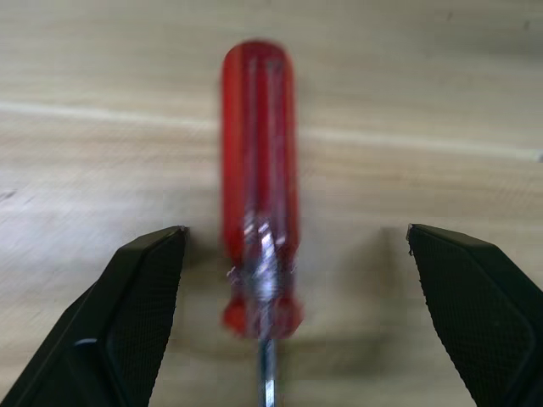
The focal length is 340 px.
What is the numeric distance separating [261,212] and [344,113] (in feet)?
0.155

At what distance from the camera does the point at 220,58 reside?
10.9 centimetres

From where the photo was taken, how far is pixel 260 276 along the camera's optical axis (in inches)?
3.50

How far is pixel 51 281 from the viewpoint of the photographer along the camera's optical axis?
3.70 inches

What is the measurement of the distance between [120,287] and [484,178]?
12.0 cm

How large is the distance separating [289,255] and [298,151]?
3.5 cm

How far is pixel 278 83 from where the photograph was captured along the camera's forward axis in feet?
0.330

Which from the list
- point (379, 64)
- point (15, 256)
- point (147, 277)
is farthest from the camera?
point (379, 64)

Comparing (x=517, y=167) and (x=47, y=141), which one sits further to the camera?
(x=517, y=167)

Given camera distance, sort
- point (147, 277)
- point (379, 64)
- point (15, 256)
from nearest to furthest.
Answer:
point (147, 277) → point (15, 256) → point (379, 64)

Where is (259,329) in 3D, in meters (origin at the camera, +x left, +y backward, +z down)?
(0.003, -0.087, 0.032)

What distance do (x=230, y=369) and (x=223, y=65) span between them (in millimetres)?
93

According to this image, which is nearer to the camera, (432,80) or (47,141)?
(47,141)

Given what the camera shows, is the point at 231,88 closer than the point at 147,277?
No

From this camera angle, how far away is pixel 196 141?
0.343 ft

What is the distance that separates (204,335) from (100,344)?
4.4 centimetres

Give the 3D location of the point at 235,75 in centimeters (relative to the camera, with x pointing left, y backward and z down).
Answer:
(1.1, -10.1, -3.9)

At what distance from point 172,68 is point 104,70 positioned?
0.021m

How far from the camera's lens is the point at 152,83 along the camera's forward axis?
10.5 centimetres

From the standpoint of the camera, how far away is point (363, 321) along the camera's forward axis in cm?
10.3

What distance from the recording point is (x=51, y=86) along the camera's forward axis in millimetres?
101

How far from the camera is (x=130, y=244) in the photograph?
0.080 metres

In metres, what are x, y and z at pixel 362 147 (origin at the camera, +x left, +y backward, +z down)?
(-0.030, -0.112, -0.019)
